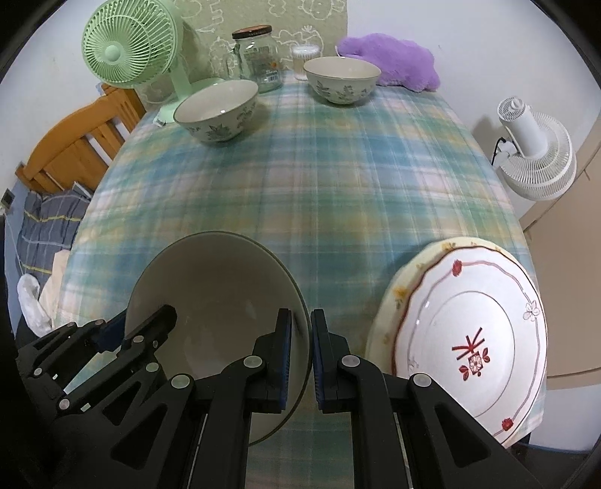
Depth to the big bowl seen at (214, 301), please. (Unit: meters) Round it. 0.15 m.
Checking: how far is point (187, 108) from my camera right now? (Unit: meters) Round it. 0.26 m.
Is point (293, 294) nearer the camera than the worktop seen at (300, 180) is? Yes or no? Yes.
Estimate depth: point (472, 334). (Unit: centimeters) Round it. 15 cm.
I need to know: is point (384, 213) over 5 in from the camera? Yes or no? Yes.
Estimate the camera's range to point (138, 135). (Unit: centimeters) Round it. 36 cm.
